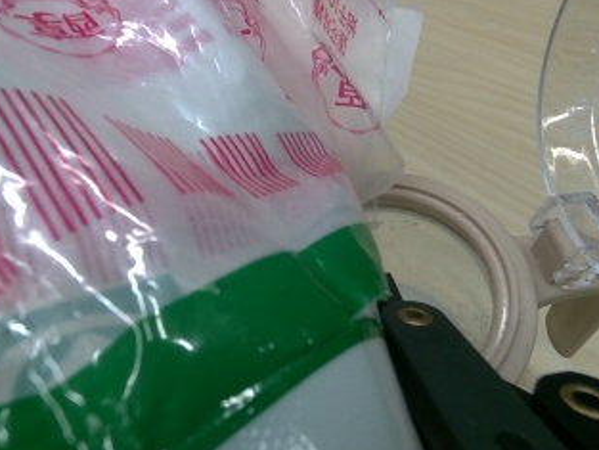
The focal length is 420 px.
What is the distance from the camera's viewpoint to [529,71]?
0.286m

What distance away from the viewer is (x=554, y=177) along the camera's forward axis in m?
0.103

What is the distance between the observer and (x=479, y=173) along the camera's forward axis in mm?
244

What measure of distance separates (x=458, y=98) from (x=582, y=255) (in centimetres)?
21.1

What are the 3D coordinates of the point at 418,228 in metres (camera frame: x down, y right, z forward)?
(0.001, 0.033, 0.119)

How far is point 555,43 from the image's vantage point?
3.85 inches

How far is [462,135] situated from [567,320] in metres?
0.155

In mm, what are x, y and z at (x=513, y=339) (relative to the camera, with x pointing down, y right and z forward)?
(24, 44, 87)

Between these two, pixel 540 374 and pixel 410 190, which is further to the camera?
pixel 540 374

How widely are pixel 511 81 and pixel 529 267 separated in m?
0.228

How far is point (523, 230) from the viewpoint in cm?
21.8

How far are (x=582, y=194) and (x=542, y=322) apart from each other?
11.1 centimetres

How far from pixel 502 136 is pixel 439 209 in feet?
0.580

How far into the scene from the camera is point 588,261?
9.5 cm

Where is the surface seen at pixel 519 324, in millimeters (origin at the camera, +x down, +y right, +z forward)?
(21, 46, 88)

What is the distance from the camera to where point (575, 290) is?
0.360 ft

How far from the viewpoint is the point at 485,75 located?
291 millimetres

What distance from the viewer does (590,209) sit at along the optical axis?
100 mm

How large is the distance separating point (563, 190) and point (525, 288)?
0.025 meters
